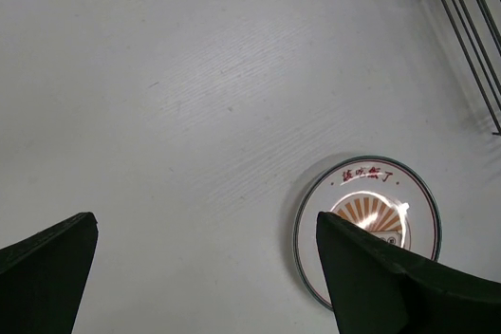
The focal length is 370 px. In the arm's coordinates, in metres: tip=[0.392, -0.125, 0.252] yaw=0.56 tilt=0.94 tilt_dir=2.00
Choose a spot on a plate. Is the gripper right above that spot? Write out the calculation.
Plate: at (372, 191)
Where the gripper would land: (173, 204)
Offset right in the image: about 0.222 m
Offset up in the image: about 0.012 m
Image right, in the arm's axes = (cos(yaw), sin(yaw)) = (cos(0.56), sin(0.56)) = (0.847, 0.531)
Image up, in the arm's axes = (-sin(yaw), cos(yaw)) = (-0.531, 0.847)
Move = offset right * image right + offset up * image up = 0.222 * (0.847, 0.531) + 0.012 * (-0.531, 0.847) = (0.182, 0.128) m
Target = tip + move = (0.392, -0.125) + (0.182, 0.128) = (0.574, 0.003) m
Length of the move = sqrt(0.182^2 + 0.128^2) = 0.223 m
Lined up (within 0.02 m)? 0.223 >= 0.02, so no
